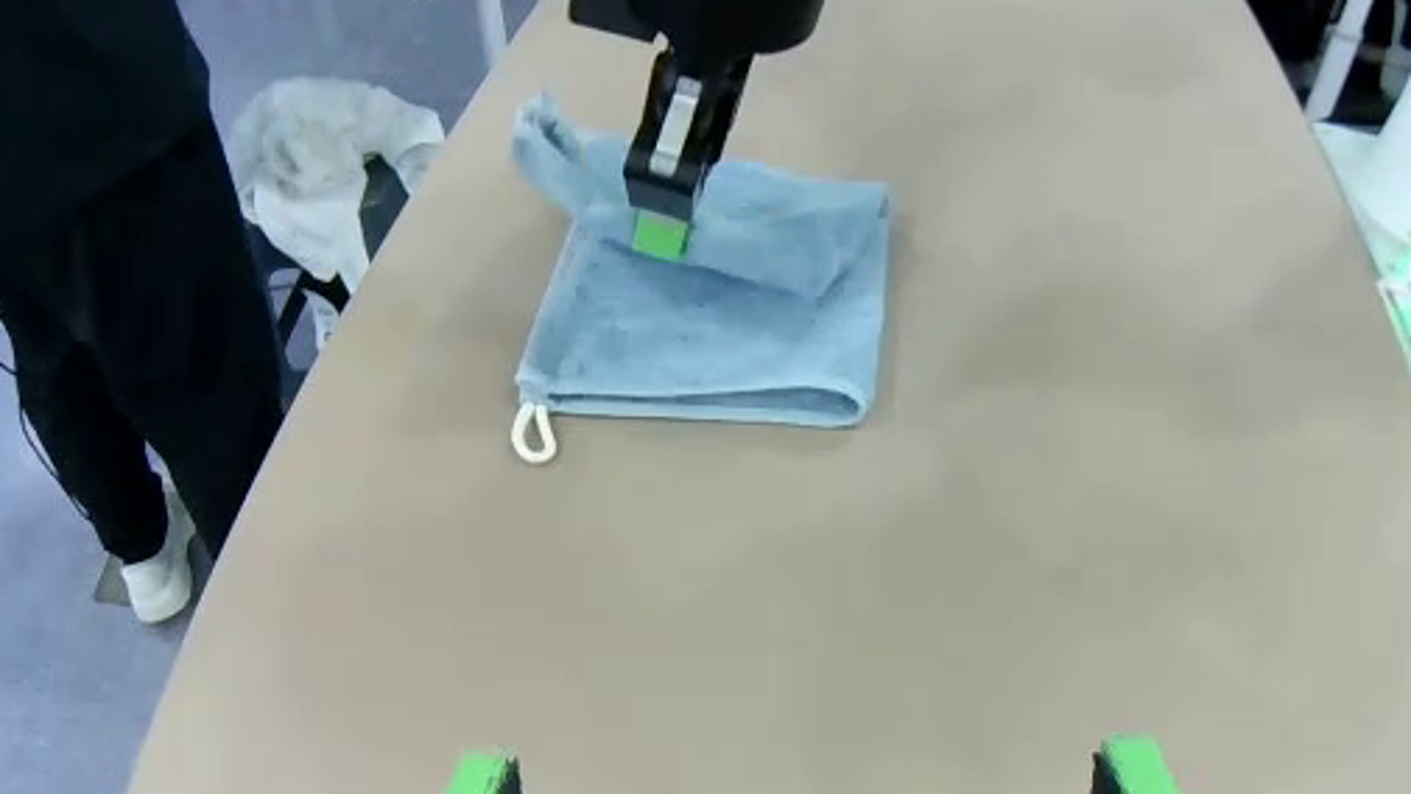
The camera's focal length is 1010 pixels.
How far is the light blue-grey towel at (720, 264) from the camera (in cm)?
54.7
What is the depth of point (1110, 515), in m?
0.447
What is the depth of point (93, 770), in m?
1.215
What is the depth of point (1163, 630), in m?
0.412
